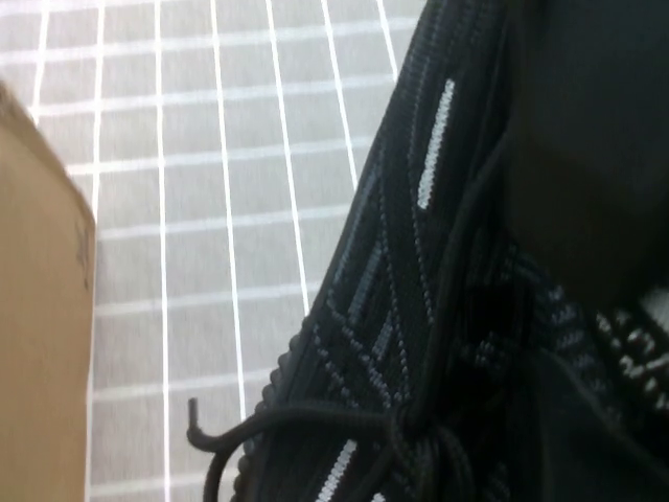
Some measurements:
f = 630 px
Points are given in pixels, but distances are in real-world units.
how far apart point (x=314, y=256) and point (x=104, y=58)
8.1 inches
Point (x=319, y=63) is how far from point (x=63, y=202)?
7.7 inches
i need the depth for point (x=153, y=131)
15.9 inches
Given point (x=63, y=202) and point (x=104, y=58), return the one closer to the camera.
point (x=63, y=202)
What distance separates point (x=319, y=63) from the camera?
16.8 inches
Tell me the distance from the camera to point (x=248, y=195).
15.2 inches
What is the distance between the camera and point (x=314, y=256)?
14.5 inches
